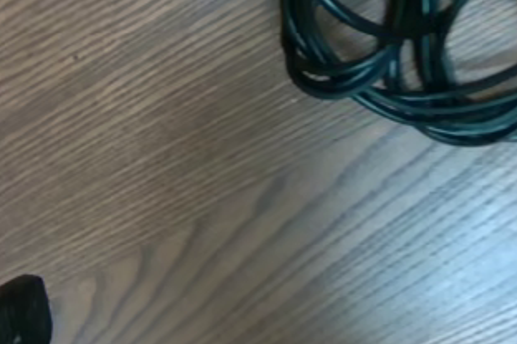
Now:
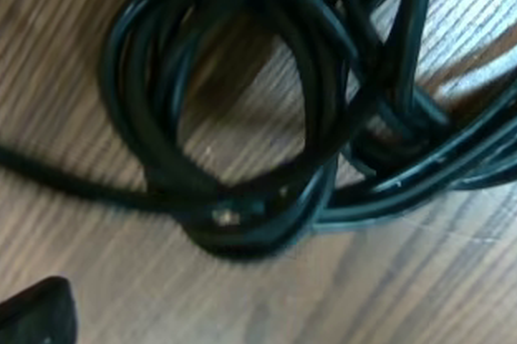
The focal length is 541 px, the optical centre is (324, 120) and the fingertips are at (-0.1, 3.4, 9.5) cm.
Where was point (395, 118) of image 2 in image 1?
[428, 57]
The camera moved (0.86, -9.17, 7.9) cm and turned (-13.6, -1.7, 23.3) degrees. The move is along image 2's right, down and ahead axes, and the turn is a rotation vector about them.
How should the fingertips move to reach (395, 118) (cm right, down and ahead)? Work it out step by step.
Same point in image 1: (428, 57)
Lens distortion: small
With the camera's turn undone = (428, 57) rotated by (13.6, 1.7, -23.3) degrees = (389, -120)
Shift in y = -120 − 118 = -238 px
Pixels from centre = -120 − 120 = -240 px
Depth = (focal length × move down − pixels from centre × move ahead) / shift = (541 × (-9.17) − (-240) × 7.9) / (-238) = (-4960.97 − (-1896)) / (-238) = -3064.97 / (-238) = 12.9 cm
Right of the camera = (x − centre x) × depth / focal length = (395 − 324) × 12.9 / 541 = 1.7 cm
Down from the camera = (y − centre y) × depth / focal length = (118 − 120) × 12.9 / 541 = 0.0 cm
From the fingertips = (right, down, depth) − fingertips = (1.7, 0.0, 12.9) − (-0.1, 3.4, 9.5) = (1.8, -3.4, 3.4) cm
Between the fingers? no
